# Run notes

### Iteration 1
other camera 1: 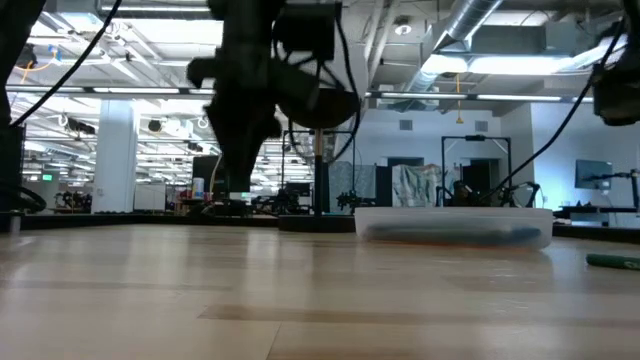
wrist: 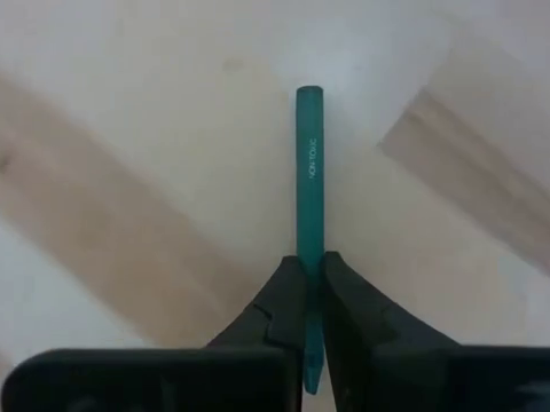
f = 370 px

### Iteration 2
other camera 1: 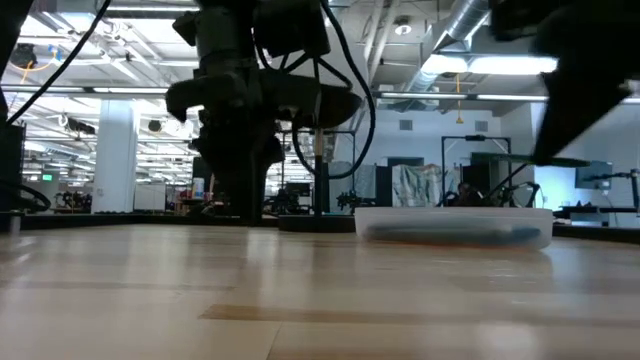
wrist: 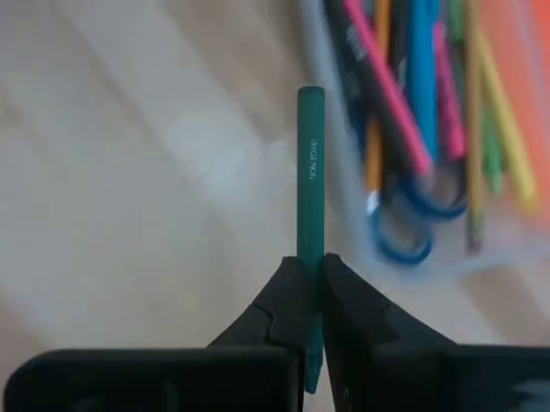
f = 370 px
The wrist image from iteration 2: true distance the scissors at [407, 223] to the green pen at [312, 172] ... 12.0 cm
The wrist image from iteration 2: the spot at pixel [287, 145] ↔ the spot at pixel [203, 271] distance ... 7.9 cm
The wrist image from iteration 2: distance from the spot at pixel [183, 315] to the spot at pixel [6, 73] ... 13.8 cm
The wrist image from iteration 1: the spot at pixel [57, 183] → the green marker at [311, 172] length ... 7.7 cm
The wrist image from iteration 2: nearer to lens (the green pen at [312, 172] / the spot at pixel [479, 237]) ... the green pen at [312, 172]
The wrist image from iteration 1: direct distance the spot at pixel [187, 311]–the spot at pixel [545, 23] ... 12.8 cm
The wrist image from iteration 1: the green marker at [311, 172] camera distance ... 10.0 cm
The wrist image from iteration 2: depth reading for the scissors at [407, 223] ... 20.4 cm
